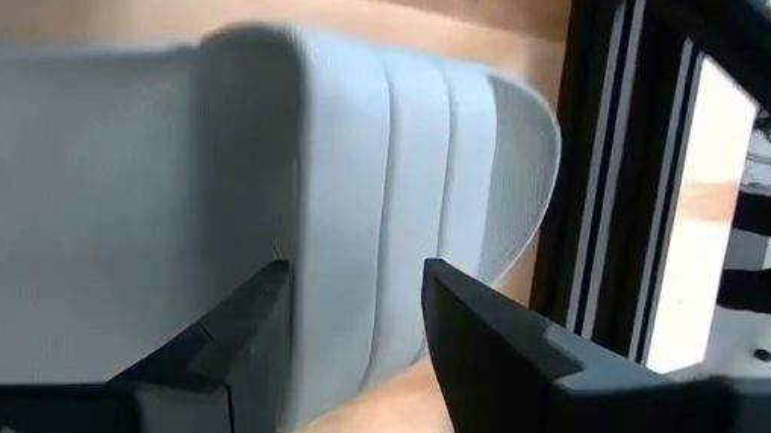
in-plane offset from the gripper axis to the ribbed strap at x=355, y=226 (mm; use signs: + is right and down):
(-2, -11)
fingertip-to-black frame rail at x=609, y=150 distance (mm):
171
